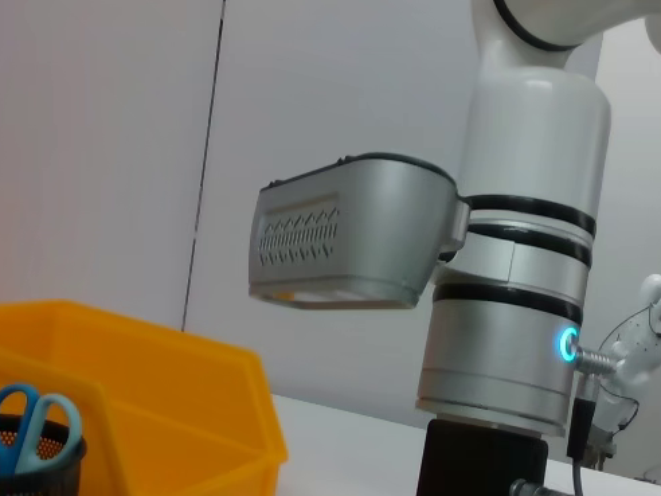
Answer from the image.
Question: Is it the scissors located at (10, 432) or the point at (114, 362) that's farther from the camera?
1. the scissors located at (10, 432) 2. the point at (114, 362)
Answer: 2. the point at (114, 362)

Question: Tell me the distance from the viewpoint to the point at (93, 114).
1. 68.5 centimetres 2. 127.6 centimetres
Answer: 1. 68.5 centimetres

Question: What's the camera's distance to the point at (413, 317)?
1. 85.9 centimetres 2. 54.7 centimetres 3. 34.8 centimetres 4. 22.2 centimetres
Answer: 1. 85.9 centimetres

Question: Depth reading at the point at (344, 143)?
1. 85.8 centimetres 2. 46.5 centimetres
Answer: 1. 85.8 centimetres

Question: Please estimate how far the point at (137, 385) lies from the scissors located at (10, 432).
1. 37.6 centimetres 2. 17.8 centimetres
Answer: 2. 17.8 centimetres

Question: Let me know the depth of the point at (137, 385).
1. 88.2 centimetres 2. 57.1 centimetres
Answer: 2. 57.1 centimetres

